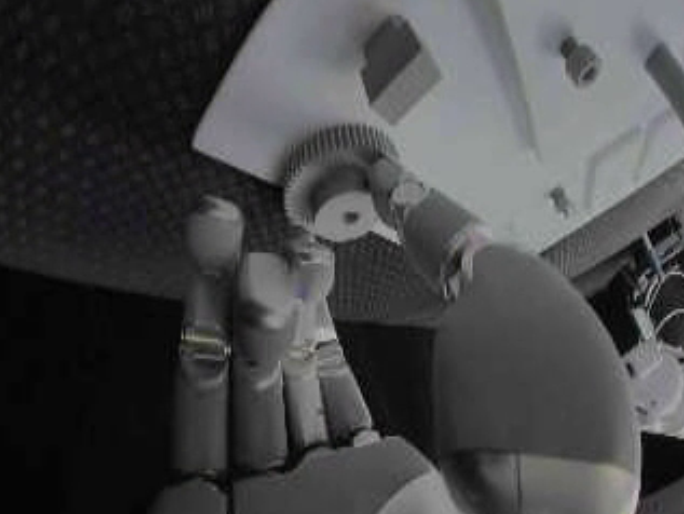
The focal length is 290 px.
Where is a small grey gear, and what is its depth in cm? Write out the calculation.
Location: (339, 150)
Edges: (285, 207), (372, 127)
Span in pixels = √((372 − 285)² + (207 − 127)²) = 118 px
True span ≈ 5.0 cm
Depth = focal length × true span ÷ span in pixels = 290 × 5.0 ÷ 118 = 12.3 cm
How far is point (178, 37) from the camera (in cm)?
7.0
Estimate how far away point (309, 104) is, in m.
0.105
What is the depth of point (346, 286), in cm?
27.8
